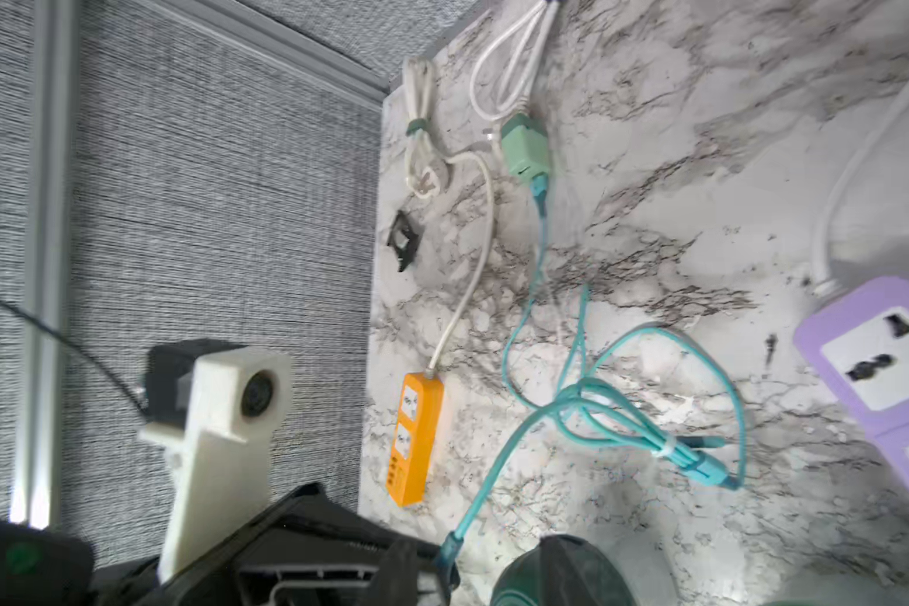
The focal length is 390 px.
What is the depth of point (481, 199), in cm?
45.5
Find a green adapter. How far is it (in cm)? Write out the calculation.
Location: (520, 135)
Edges: (503, 152), (547, 142)
Apparent span = √((547 − 503)² + (152 − 142)²) = 45 px
Physical span ≈ 4.2 cm
Depth = focal length × physical span ÷ apparent span = 390 × 4.2 ÷ 45 = 36.4 cm
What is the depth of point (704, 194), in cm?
26.7
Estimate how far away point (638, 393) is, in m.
0.297
